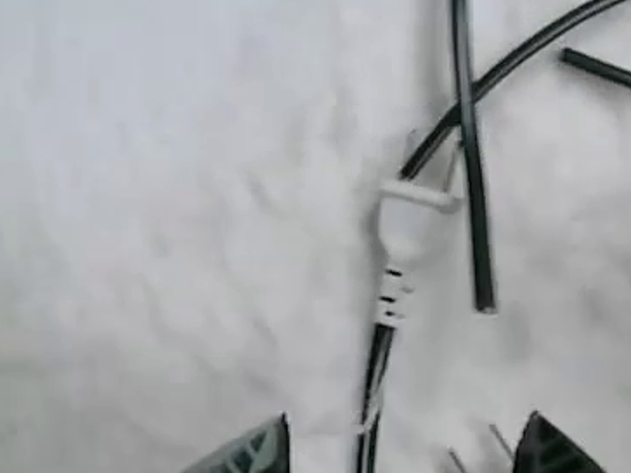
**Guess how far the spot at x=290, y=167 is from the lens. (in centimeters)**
About 22.3 cm from the camera.

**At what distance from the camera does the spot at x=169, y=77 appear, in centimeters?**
Estimated at 23.7 cm.

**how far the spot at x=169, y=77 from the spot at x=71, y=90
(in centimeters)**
~3.1 cm

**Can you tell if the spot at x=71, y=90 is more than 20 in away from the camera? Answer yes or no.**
no

